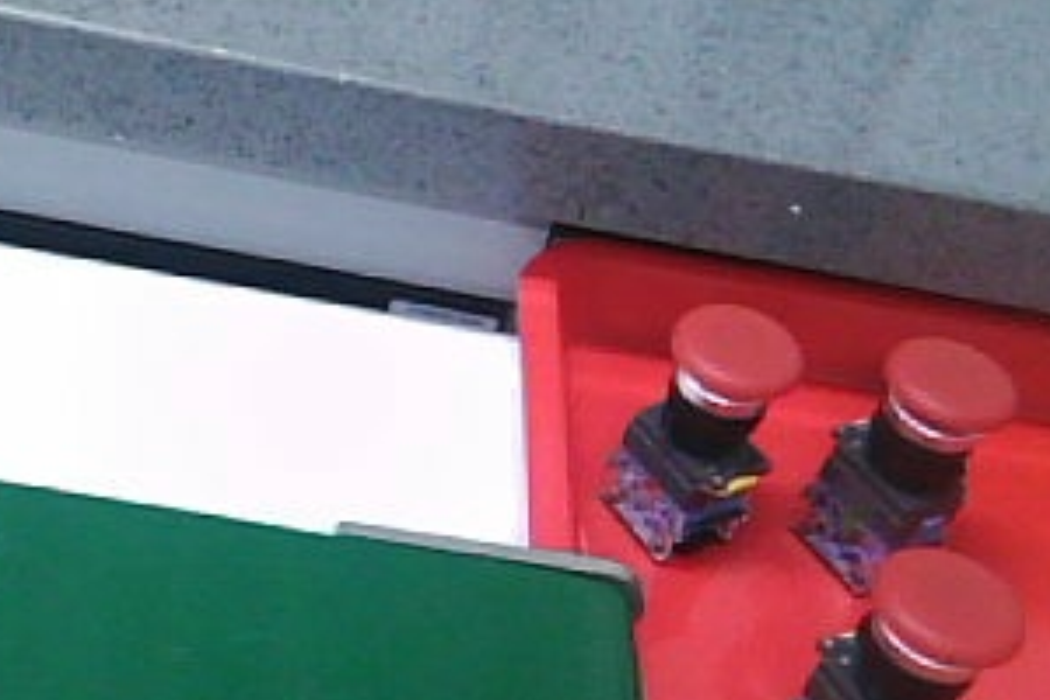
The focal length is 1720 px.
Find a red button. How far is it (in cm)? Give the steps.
Pixel: (950, 617)
Edge pixels: (873, 614), (1023, 614)
Size in pixels = 1023 - 873 = 150 px
Actual size ≈ 3.7 cm
Distance = focal length * actual size / size in pixels = 1720 * 3.7 / 150 = 42.4 cm
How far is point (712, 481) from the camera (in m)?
0.51
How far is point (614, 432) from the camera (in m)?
0.57
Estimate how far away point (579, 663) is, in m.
0.41
